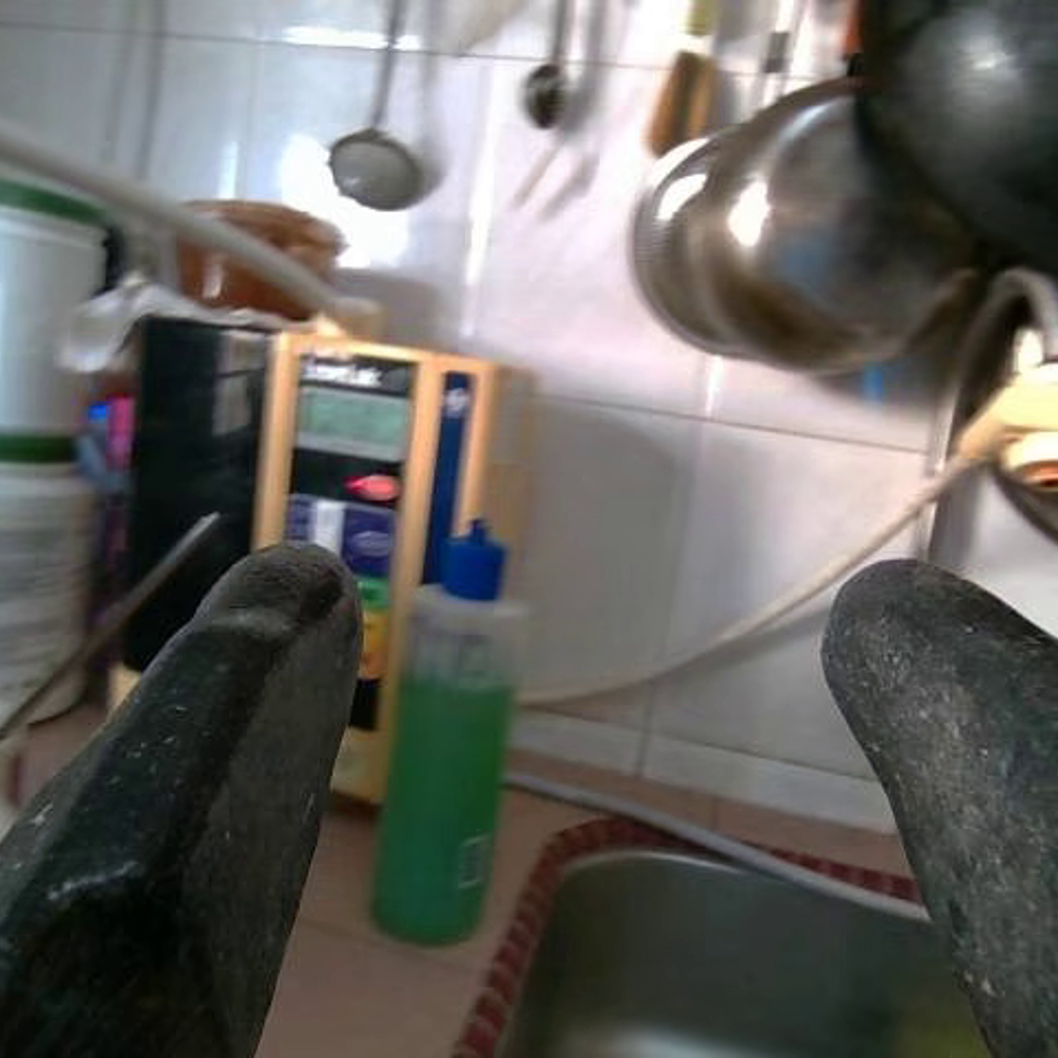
Q1. Can you estimate how wide the bottle seen at (x=441, y=761) actually is (m)? Number only.
A1. 0.055

Q2. Roughly how long would you say the bottle seen at (x=441, y=761) is (m)? Number only.
A2. 0.212

Q3. Say the depth of the bottle seen at (x=441, y=761). Report lengths in m. Number only.
A3. 0.424

